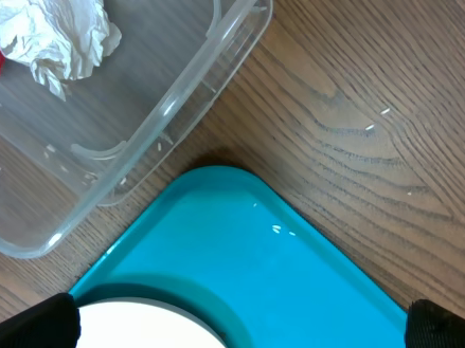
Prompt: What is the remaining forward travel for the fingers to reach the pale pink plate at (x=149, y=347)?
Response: about 0.123 m

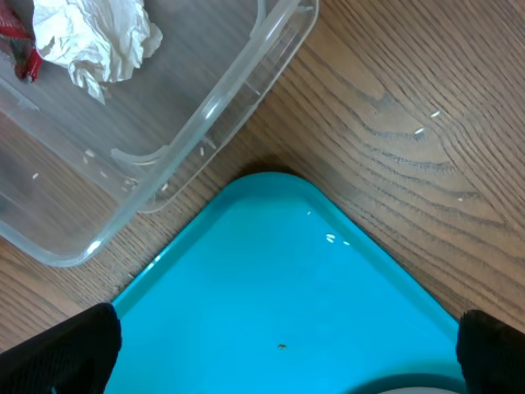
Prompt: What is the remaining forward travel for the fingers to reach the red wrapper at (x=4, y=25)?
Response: about 0.171 m

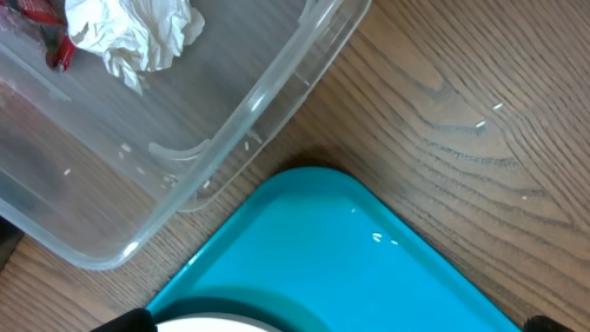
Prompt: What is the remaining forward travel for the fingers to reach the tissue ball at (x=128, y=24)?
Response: about 0.136 m

